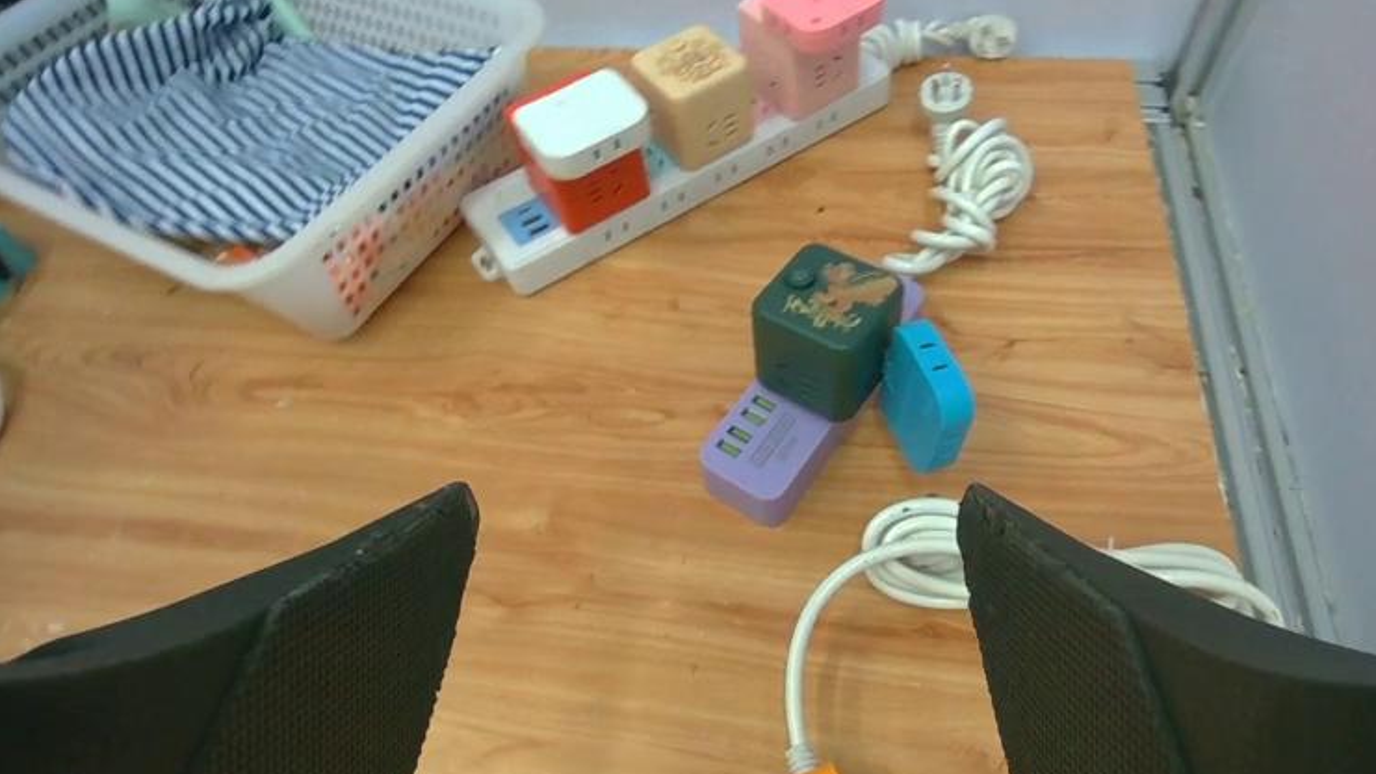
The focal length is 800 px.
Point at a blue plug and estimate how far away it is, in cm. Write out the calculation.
Position in the image: (927, 392)
Endpoints: (894, 333), (957, 459)
Size in pixels = √((957 − 894)² + (459 − 333)²) = 141 px
Actual size ≈ 6.6 cm
Depth = focal length × actual size ÷ size in pixels = 800 × 6.6 ÷ 141 = 37.4 cm
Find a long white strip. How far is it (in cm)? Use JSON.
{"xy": [691, 188], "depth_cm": 51.7}
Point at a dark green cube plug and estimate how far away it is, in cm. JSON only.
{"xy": [825, 327], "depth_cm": 35.9}
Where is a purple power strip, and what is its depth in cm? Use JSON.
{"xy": [775, 446], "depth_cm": 39.7}
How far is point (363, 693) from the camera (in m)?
0.106
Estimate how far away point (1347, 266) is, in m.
0.409
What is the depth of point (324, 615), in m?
0.097
